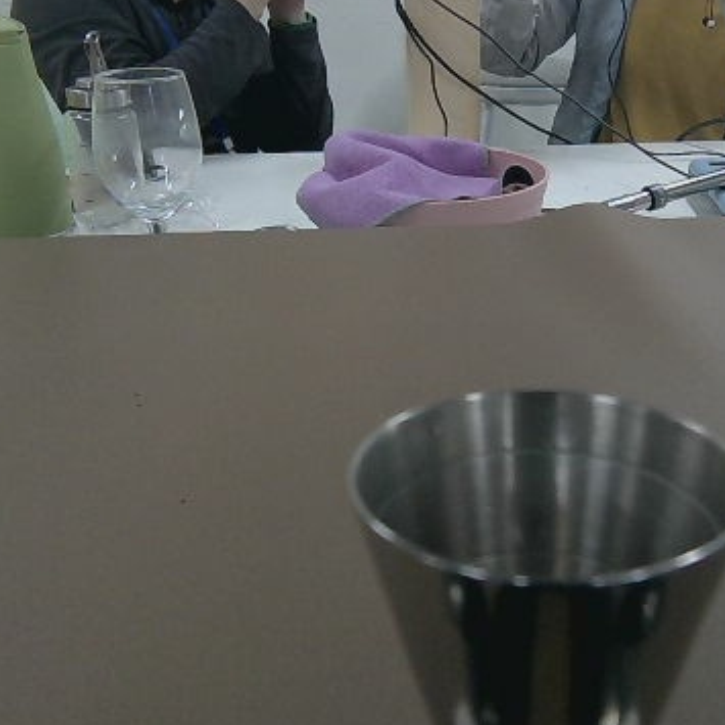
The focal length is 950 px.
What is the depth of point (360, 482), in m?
0.187
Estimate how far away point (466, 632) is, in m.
0.150
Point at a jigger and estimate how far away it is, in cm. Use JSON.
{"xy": [550, 534], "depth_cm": 19.2}
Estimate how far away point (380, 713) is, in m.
0.247
